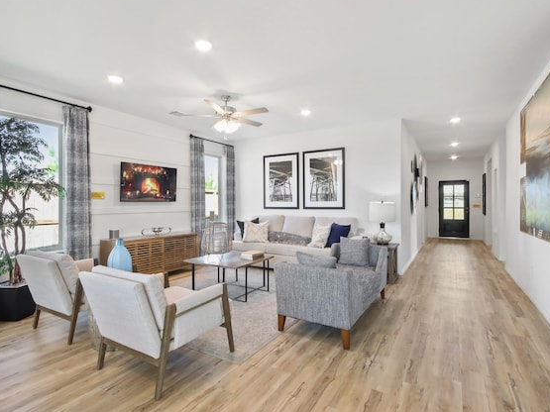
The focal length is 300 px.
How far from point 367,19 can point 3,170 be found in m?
4.07

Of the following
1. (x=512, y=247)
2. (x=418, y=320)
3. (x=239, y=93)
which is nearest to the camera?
(x=418, y=320)

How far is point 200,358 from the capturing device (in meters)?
2.56

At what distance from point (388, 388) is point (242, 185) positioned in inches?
220

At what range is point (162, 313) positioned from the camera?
2.05 meters

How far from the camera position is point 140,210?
5.23 meters

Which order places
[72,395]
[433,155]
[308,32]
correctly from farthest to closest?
[433,155] → [308,32] → [72,395]

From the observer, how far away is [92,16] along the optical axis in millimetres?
2392

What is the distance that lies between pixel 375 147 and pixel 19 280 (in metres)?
5.56

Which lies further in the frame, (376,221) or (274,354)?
(376,221)

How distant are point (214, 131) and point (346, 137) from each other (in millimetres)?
2695

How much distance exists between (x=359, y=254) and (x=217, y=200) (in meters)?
3.93

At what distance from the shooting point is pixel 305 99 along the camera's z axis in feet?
14.1

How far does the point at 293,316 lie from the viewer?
2995 mm

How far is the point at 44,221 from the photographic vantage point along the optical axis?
4119mm

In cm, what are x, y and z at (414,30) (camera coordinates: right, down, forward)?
(119, -150, 255)

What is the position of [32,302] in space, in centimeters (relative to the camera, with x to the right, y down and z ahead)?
(-278, 110, 345)

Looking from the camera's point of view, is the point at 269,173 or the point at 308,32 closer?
the point at 308,32

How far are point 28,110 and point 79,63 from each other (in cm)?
134

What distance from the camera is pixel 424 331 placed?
10.0 feet

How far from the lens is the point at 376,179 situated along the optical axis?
18.2 feet

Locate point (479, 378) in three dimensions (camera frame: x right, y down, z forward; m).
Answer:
(1.53, 1.29, 2.24)

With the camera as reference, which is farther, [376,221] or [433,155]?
[433,155]
